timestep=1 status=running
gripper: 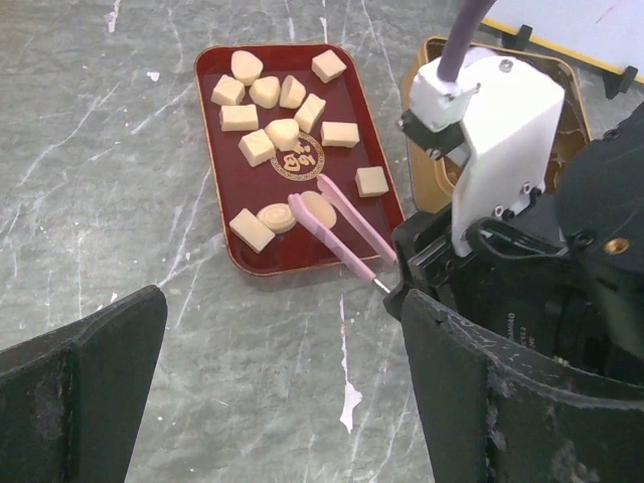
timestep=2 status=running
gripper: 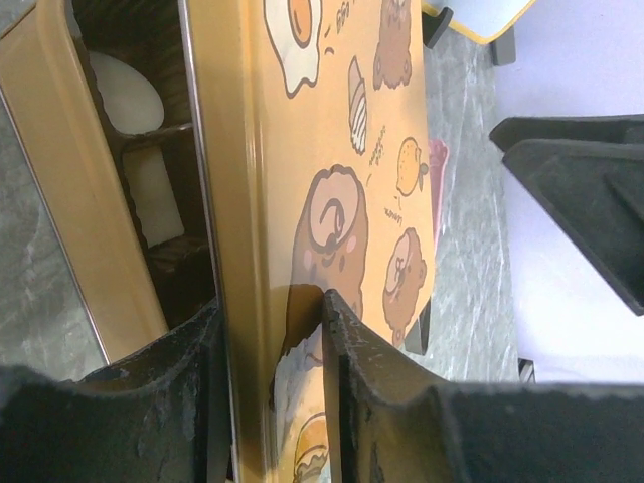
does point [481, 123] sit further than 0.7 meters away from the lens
no
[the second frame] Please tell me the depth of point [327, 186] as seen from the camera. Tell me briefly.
The range from the camera to point [327, 186] is 0.127 meters.
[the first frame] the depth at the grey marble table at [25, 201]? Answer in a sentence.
Looking through the camera, the grey marble table at [25, 201] is about 0.347 meters away.
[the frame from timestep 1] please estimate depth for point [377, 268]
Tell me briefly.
The distance from the camera to point [377, 268] is 0.407 meters.
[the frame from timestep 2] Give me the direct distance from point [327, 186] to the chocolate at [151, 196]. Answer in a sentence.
The actual distance between point [327, 186] and the chocolate at [151, 196] is close to 0.078 meters.
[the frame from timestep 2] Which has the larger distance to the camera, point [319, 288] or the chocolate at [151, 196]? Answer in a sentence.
Of point [319, 288] and the chocolate at [151, 196], the one with the larger depth is the chocolate at [151, 196].
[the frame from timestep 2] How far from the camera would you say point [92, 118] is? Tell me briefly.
Measured from the camera, point [92, 118] is 0.114 meters away.
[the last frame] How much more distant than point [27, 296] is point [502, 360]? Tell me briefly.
The range offset of point [502, 360] beyond point [27, 296] is 0.448 meters.
